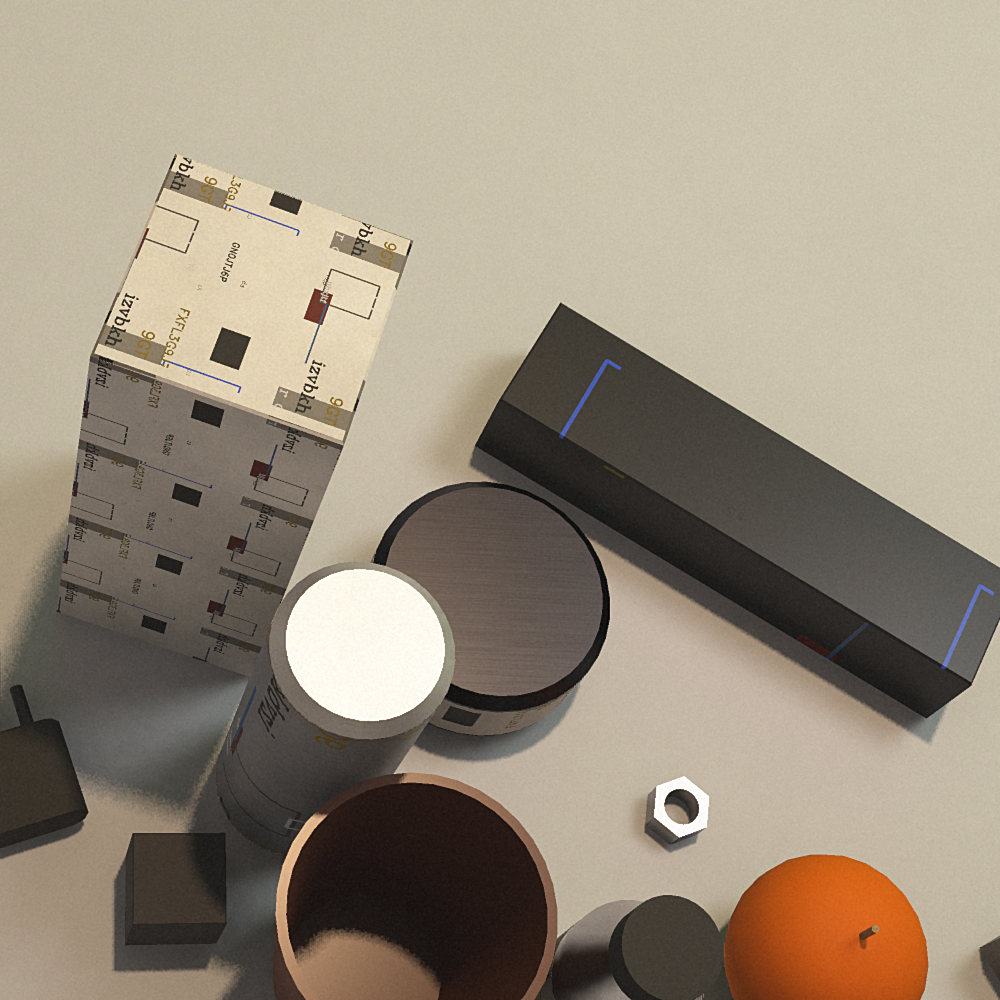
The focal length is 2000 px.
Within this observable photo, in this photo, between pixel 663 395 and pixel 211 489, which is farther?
pixel 663 395

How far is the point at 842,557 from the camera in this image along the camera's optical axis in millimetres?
720

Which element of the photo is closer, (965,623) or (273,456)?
(273,456)

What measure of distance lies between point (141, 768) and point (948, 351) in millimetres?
371

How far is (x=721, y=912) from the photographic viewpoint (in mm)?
694

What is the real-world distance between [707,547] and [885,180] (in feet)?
0.708

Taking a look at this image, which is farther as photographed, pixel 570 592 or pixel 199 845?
pixel 570 592

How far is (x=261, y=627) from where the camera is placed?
0.646 meters

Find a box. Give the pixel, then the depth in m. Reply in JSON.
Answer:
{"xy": [747, 513], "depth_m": 0.718}

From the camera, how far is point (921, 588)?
0.723 metres

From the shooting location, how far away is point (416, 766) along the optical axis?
0.689 m

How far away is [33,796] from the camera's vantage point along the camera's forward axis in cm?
63.7

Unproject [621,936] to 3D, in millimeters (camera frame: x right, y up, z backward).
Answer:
(34, -122, -559)

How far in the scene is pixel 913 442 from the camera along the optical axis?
31.33 inches

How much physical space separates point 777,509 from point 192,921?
0.254 m

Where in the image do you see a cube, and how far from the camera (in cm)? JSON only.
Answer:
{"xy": [175, 888], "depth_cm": 62.2}

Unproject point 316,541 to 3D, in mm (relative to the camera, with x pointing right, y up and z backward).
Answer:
(-66, -15, -715)

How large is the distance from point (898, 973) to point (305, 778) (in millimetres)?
203

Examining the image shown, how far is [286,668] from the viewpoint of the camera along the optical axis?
55.0 cm
